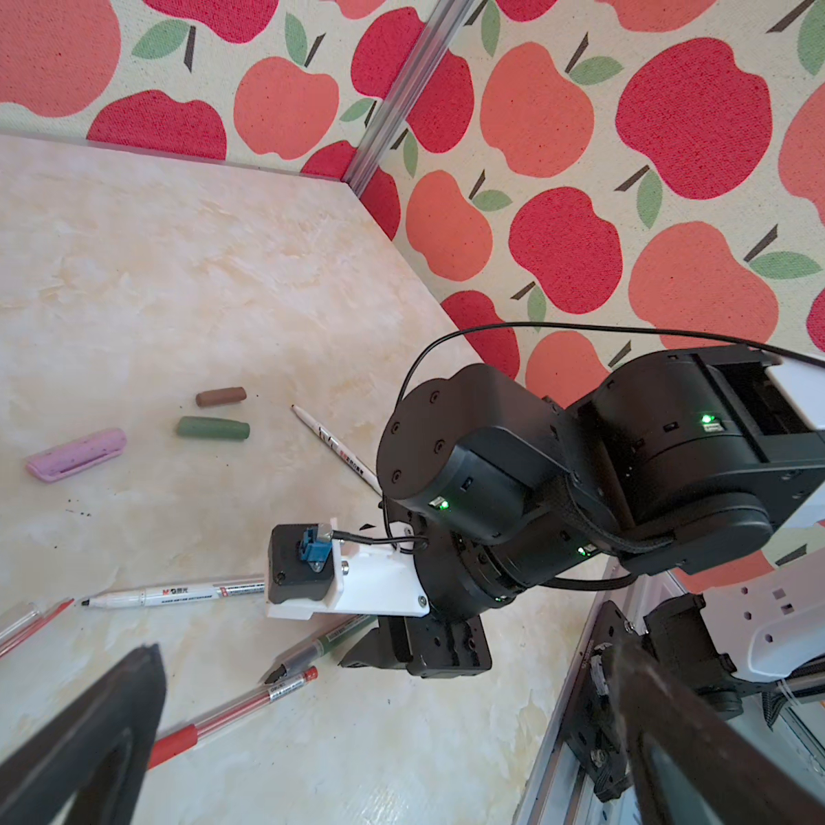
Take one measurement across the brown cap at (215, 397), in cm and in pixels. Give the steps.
True size ≈ 4.2 cm
Edge pixels: (196, 401), (245, 393)
Size in pixels = √((245 − 196)² + (401 − 393)²) = 50 px
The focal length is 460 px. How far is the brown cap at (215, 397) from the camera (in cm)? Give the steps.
Depth = focal length × true size / size in pixels = 460 × 4.2 / 50 = 38.6 cm
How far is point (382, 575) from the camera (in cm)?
26.6
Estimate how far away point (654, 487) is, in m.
0.195
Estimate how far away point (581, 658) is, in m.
0.497
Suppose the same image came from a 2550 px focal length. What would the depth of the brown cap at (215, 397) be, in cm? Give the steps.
Depth = focal length × true size / size in pixels = 2550 × 4.2 / 50 = 214.2 cm
